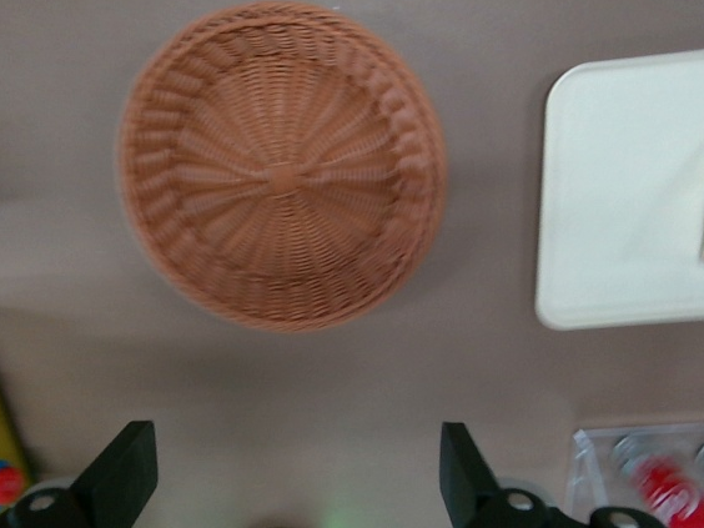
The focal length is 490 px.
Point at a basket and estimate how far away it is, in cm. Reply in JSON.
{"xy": [282, 152], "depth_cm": 46.6}
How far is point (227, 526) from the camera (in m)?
0.664
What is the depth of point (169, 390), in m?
0.584
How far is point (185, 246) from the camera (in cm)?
48.7
